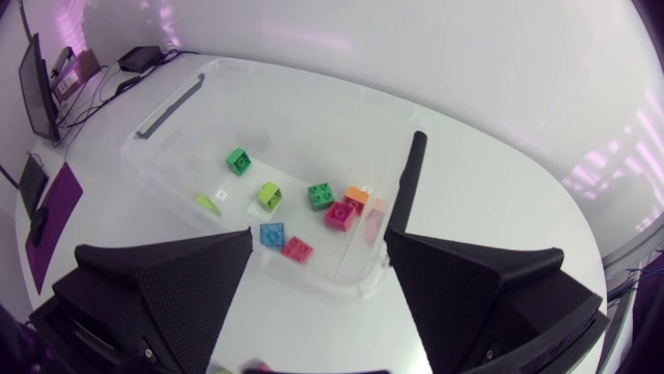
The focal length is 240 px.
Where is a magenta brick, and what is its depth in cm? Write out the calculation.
Pixel: (339, 214)
Opposite edges: (327, 210), (352, 221)
Span in the image = √((352 − 327)² + (221 − 210)²) = 27 px
Real span ≈ 3.7 cm
Depth = focal length × real span ÷ span in the image = 240 × 3.7 ÷ 27 = 32.9 cm
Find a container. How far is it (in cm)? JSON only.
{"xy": [322, 130], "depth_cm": 28.5}
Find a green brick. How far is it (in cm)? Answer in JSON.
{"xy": [322, 197], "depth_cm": 33.2}
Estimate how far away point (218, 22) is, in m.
0.54
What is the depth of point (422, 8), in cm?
33.4
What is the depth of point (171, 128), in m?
0.25
